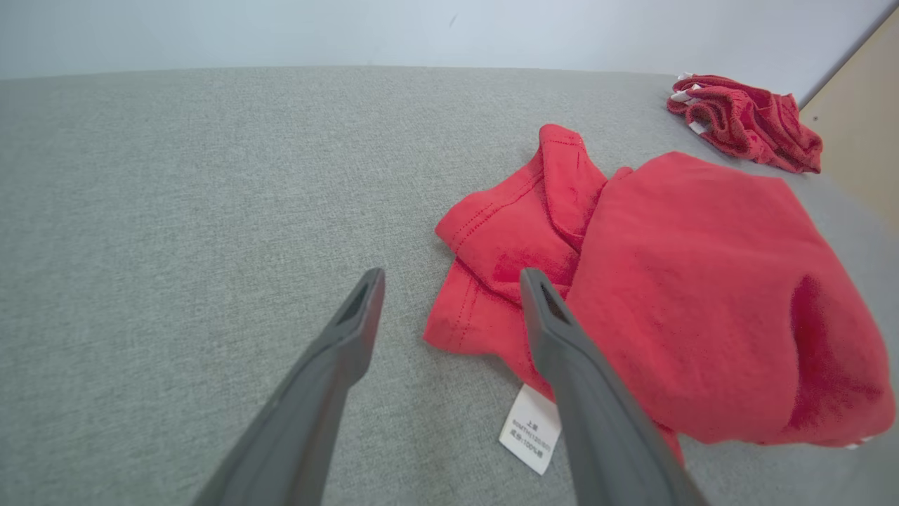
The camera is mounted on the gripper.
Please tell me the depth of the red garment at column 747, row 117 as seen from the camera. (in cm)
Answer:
Around 33.7 cm
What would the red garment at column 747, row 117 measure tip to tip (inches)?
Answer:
Around 6.5 in
